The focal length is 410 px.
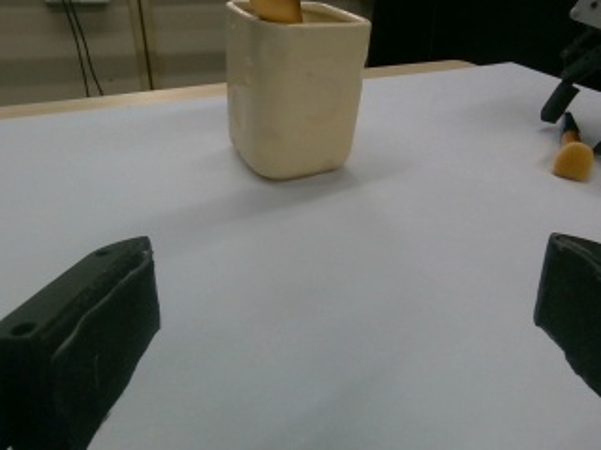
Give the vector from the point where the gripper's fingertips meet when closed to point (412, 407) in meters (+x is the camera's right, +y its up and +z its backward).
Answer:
(0.035, -0.069, -0.055)

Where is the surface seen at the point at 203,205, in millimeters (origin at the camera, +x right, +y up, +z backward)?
(-65, 13, -275)

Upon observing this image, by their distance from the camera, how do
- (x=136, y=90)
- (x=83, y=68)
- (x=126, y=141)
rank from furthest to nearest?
(x=136, y=90)
(x=83, y=68)
(x=126, y=141)

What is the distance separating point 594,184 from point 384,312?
25.8 centimetres

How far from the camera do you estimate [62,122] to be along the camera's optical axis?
1.189 feet

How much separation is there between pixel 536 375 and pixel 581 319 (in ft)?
0.433

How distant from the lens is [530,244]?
0.872 ft

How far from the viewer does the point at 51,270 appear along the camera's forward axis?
0.710ft

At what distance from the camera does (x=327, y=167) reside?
1.037 ft

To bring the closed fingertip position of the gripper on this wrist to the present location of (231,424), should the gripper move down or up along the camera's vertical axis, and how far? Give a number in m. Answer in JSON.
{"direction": "down", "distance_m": 0.070}

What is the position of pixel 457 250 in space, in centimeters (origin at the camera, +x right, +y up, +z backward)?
(9.9, -1.6, -25.5)

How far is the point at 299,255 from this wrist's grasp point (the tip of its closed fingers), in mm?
128

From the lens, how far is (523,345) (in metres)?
0.198

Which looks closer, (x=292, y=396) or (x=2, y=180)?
(x=292, y=396)

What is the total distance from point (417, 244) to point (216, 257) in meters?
0.125

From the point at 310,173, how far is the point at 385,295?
126 millimetres

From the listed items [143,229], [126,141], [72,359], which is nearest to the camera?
[72,359]

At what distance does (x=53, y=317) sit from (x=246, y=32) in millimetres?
230

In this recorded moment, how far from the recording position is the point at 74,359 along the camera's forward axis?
6.5 cm

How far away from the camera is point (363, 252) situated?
0.809 ft

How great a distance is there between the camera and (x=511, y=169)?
13.81 inches

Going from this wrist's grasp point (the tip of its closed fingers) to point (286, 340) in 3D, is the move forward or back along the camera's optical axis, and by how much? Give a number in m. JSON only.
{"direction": "forward", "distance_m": 0.078}

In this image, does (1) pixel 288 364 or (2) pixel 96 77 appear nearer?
(1) pixel 288 364

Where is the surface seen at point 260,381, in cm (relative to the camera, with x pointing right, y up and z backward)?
(-1.7, -6.7, -17.3)

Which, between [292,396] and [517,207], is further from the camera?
[517,207]

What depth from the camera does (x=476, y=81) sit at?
22.17 inches
